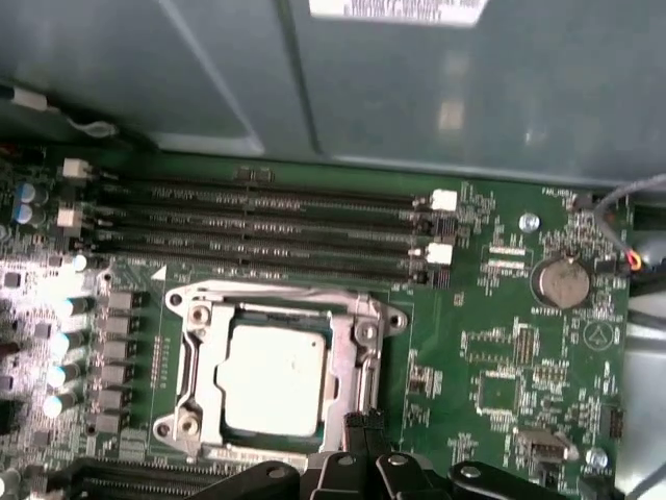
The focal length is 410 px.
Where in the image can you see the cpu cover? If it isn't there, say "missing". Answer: [209, 360]
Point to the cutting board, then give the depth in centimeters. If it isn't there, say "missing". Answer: missing
